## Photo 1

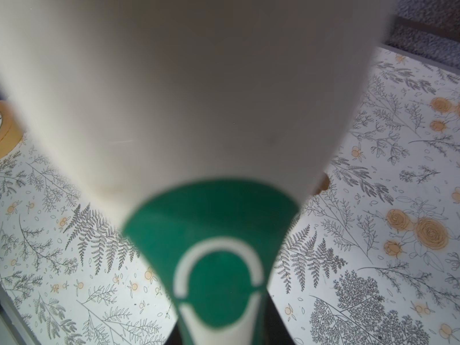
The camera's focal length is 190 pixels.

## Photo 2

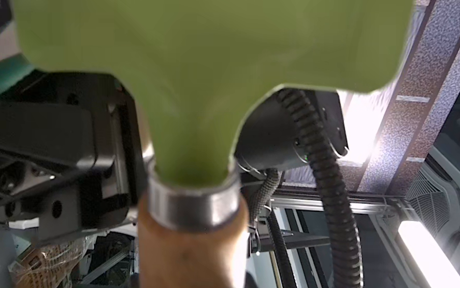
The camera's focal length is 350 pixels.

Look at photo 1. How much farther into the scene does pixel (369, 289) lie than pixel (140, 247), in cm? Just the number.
21

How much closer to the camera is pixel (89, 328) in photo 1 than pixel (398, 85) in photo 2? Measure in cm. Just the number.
48

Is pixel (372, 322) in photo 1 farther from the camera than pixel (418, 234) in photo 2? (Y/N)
N

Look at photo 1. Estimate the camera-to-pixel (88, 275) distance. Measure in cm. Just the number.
30

